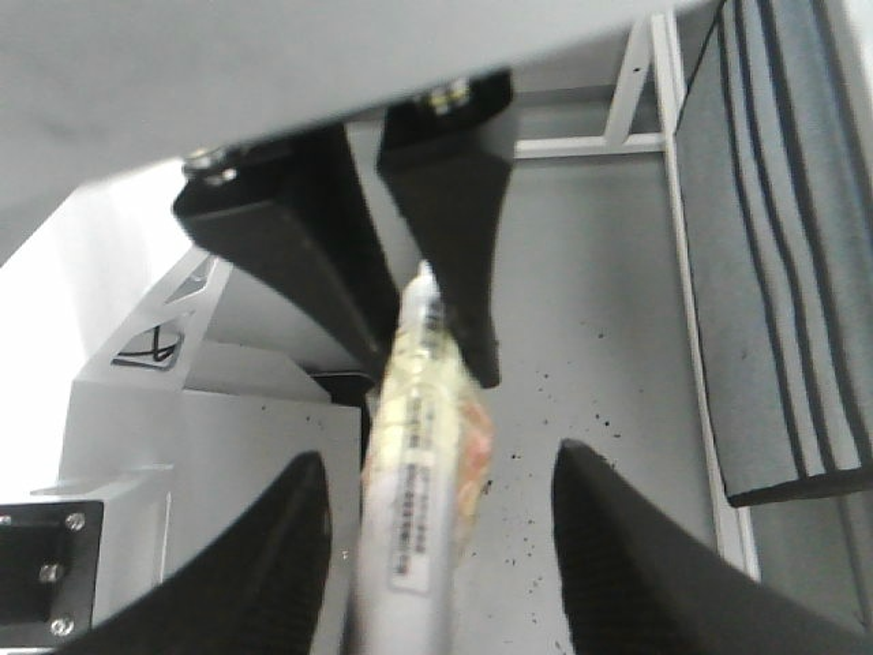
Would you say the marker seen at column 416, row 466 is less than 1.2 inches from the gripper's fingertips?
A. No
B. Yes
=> B
